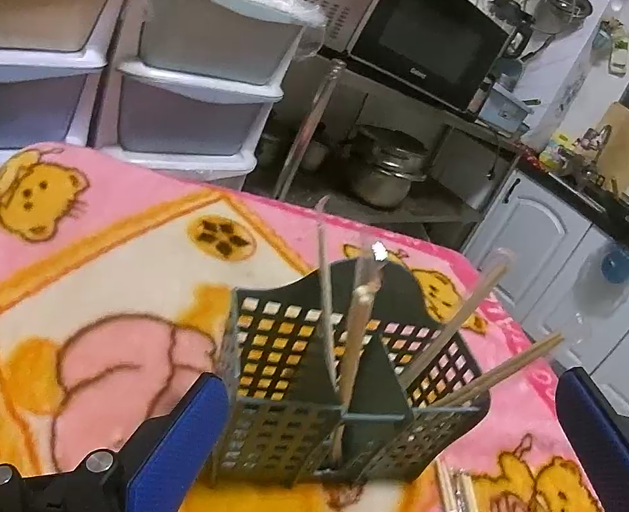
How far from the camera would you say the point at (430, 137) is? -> 174.8 cm
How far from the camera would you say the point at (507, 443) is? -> 36.4 cm
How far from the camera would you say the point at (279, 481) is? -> 26.1 cm
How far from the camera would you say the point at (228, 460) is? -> 23.4 cm
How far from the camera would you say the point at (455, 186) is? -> 178.8 cm
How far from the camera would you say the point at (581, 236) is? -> 138.9 cm
